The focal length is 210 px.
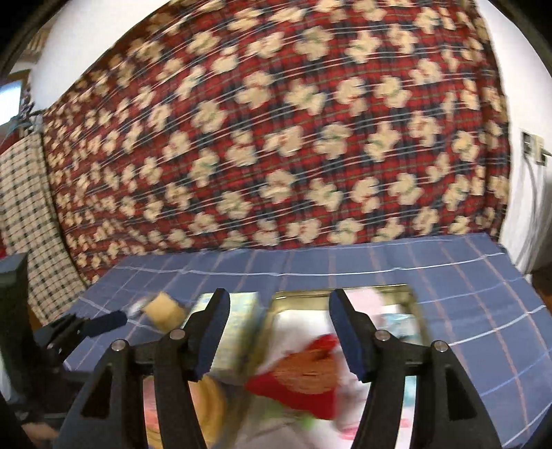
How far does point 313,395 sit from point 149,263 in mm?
593

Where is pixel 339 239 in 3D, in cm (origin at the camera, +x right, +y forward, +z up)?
(14.2, 47.7, -0.4)

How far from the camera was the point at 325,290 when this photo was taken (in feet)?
0.93

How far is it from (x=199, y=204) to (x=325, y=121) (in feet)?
1.08

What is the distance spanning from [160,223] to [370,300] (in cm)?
53.2

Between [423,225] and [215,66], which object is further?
[423,225]

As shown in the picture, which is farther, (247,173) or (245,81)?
(247,173)

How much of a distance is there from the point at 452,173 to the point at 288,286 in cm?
43.9

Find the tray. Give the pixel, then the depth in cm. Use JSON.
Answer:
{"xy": [310, 302], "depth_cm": 29.1}

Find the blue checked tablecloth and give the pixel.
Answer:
[466,276]

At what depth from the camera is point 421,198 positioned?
0.39 meters

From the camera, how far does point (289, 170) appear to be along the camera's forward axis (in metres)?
0.41

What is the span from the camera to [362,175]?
39.8 cm

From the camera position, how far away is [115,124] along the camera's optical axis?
40.0 centimetres

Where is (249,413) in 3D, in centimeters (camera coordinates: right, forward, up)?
(-2.8, 15.1, -17.0)

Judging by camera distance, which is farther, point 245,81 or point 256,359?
point 245,81

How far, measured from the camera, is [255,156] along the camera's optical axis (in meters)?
0.40

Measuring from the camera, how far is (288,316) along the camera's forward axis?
0.964ft

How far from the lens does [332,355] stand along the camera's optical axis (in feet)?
0.62
